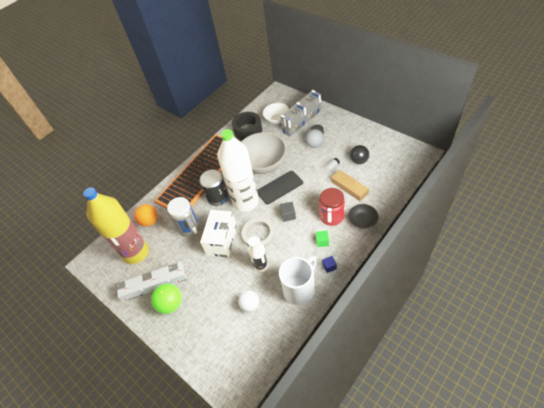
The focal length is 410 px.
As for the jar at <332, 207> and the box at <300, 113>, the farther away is the box.
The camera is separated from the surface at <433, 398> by six feet.
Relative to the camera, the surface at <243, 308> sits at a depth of four feet.
